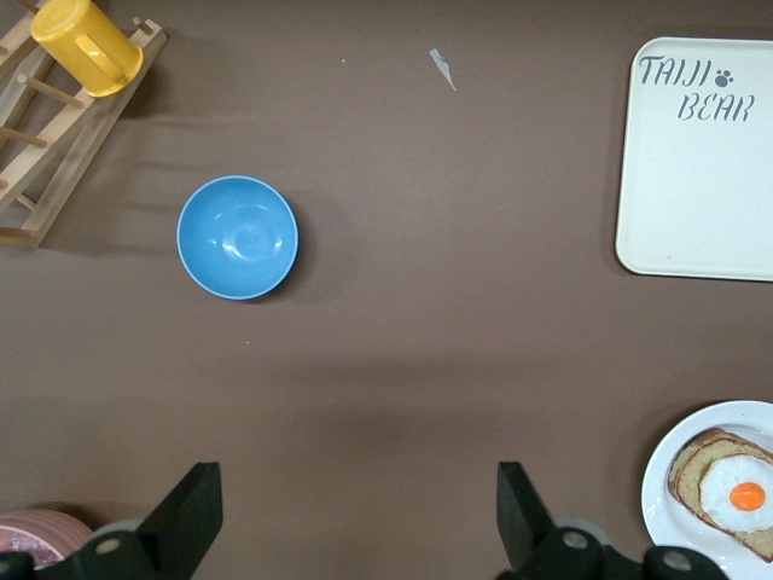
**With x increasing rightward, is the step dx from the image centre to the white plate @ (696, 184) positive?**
Yes

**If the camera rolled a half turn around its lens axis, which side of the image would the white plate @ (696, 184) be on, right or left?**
Left

